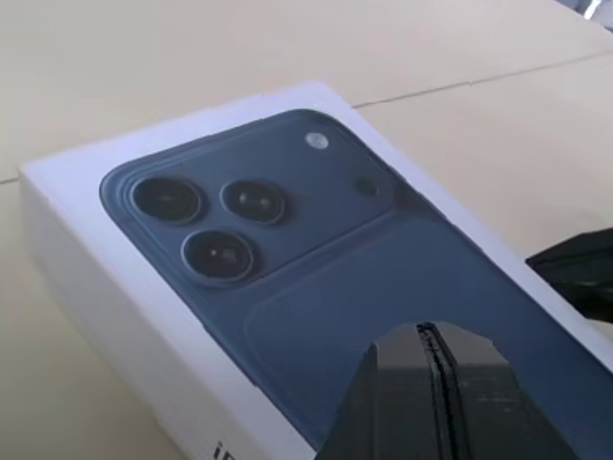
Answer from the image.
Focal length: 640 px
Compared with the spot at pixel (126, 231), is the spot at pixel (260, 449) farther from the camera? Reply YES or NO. NO
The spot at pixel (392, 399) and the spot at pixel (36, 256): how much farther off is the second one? 9.4 cm
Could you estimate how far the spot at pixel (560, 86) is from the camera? 39.6 cm
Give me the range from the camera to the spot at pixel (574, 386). 13.8 cm
